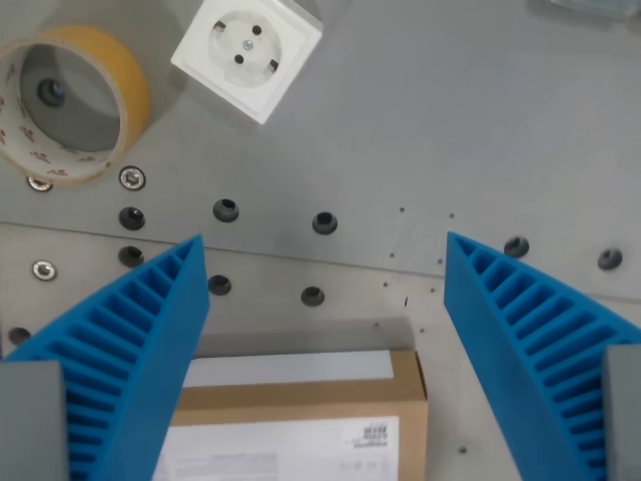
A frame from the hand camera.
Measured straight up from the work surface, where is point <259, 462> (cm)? Its height is 6 cm.
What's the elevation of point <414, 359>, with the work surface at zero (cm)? It's 2 cm up.
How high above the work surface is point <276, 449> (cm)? Its height is 6 cm.
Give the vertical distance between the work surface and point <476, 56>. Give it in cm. Its height is 0 cm.
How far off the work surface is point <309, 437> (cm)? Its height is 6 cm.
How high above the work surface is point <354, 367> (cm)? Its height is 2 cm.
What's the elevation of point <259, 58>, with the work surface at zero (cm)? It's 3 cm up.
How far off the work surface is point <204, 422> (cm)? It's 6 cm up.
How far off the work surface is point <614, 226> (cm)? It's 0 cm up.
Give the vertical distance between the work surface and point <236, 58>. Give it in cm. It's 3 cm up.
